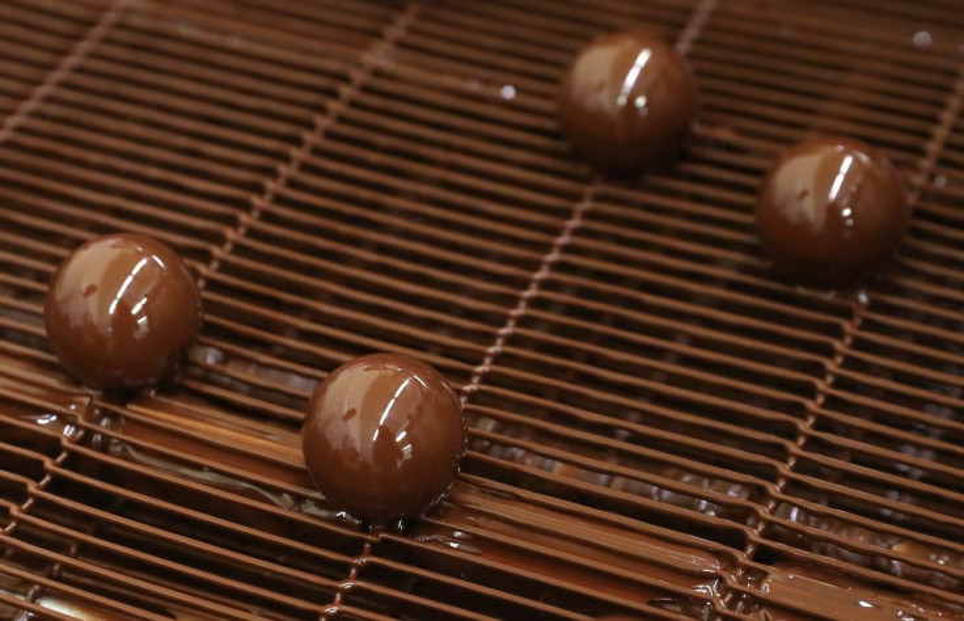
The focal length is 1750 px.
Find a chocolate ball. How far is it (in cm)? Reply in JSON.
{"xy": [384, 436], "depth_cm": 28.6}
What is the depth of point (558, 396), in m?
0.320
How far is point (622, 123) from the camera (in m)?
0.341
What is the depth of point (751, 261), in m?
0.338
